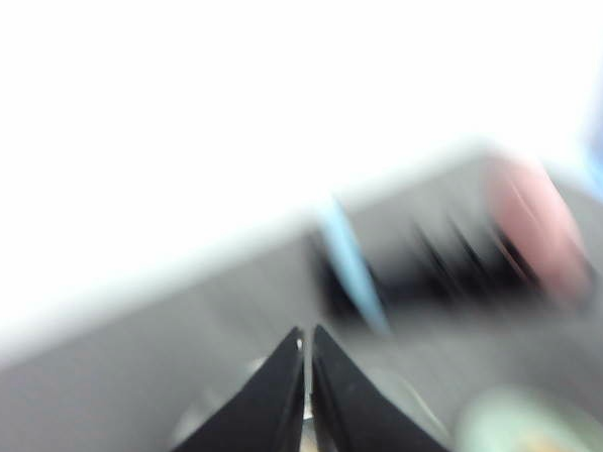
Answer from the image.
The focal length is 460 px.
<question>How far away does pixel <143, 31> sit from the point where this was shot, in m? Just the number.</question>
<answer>0.620</answer>
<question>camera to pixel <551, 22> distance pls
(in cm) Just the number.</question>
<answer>90.5</answer>
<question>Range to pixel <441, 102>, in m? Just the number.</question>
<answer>0.991</answer>
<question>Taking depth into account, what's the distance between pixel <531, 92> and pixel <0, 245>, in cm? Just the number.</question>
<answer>106.5</answer>
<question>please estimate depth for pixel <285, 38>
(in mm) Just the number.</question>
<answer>740</answer>
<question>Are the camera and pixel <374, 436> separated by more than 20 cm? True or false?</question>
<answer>False</answer>
